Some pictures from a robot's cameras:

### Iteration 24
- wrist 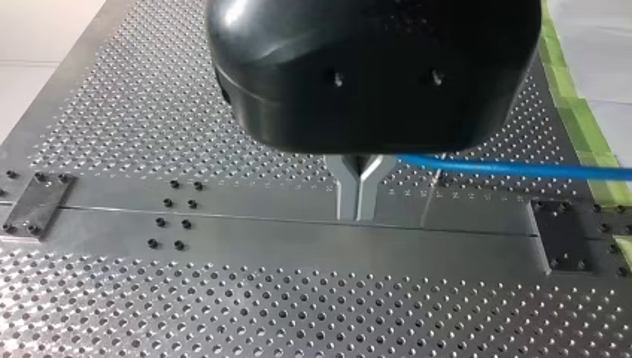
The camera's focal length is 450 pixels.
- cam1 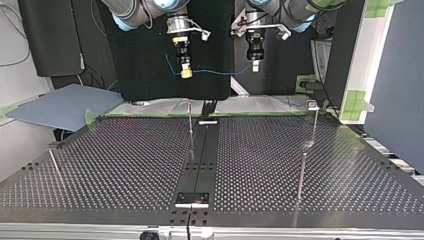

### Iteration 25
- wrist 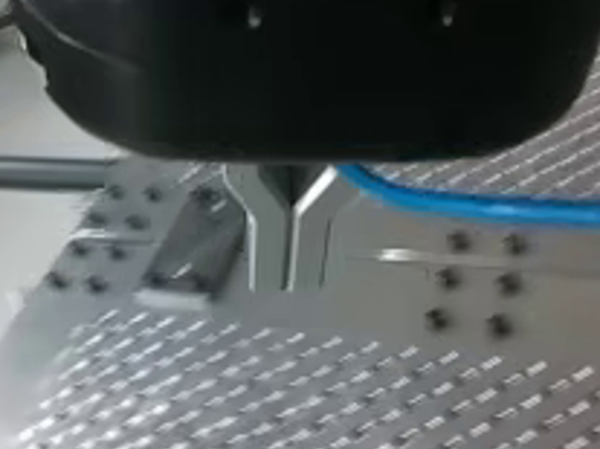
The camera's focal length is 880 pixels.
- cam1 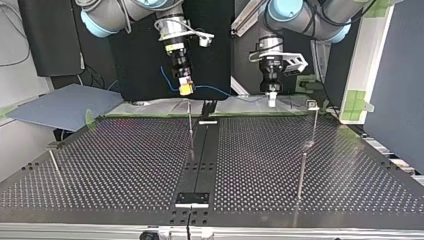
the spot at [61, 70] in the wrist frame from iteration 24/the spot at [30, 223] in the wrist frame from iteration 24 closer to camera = spot at [30, 223] in the wrist frame from iteration 24
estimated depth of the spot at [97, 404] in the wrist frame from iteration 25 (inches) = 18.2
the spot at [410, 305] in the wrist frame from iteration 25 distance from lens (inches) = 18.5
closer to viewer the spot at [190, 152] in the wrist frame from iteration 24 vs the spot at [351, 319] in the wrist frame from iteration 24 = spot at [351, 319] in the wrist frame from iteration 24
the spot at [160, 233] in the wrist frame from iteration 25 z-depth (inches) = 22.2
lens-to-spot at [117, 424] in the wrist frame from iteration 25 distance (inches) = 17.7
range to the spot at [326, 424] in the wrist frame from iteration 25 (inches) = 16.7
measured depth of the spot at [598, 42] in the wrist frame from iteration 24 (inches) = 32.2
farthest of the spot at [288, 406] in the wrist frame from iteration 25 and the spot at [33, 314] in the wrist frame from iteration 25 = spot at [33, 314] in the wrist frame from iteration 25
